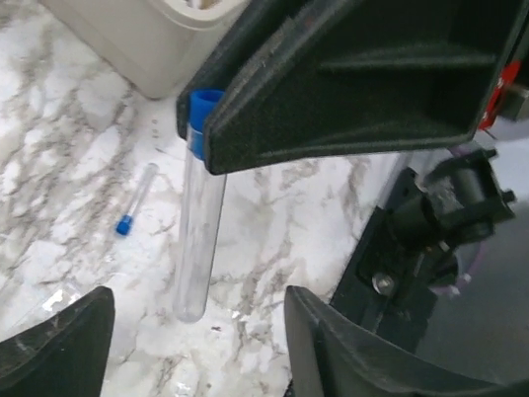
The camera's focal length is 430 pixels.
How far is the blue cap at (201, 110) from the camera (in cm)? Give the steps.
Real size ≈ 1.7 cm
Edges: (189, 148), (208, 89)
Apparent size = √((208 - 189)² + (148 - 89)²) = 62 px
Distance = focal length · real size / apparent size = 430 · 1.7 / 62 = 11.8 cm
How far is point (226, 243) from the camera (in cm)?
45.0
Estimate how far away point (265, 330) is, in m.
0.435
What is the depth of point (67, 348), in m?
0.100
